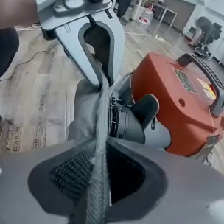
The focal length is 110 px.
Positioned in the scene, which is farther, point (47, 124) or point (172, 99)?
point (47, 124)

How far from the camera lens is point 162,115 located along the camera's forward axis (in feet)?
0.553

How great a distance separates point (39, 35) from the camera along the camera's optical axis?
33.43 inches

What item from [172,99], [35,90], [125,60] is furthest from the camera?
[125,60]

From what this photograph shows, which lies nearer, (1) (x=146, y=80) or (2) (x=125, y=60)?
(1) (x=146, y=80)

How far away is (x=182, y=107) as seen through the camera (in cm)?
14.8

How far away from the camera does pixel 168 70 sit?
18.7cm

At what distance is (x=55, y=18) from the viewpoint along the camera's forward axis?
89 mm

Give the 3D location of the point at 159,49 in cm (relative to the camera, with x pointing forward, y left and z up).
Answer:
(163.6, -84.0, 101.8)

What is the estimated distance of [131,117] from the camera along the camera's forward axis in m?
0.166

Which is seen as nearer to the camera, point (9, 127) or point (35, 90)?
point (9, 127)

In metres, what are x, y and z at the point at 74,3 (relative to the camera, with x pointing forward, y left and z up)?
(0.082, 0.041, 0.119)

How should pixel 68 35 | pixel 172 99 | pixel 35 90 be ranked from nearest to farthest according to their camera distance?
1. pixel 68 35
2. pixel 172 99
3. pixel 35 90

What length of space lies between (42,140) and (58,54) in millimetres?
696

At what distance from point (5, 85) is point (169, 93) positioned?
2.671ft

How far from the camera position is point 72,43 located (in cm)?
10.6

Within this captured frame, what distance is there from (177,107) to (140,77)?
9.2 centimetres

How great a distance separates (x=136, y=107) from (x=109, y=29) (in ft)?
0.381

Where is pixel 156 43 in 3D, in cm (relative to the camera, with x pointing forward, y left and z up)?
(182.5, -90.4, 128.8)

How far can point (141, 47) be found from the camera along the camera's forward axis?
4.637 feet

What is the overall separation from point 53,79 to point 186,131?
727mm

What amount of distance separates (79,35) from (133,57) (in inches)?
47.25

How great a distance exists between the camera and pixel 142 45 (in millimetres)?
1471
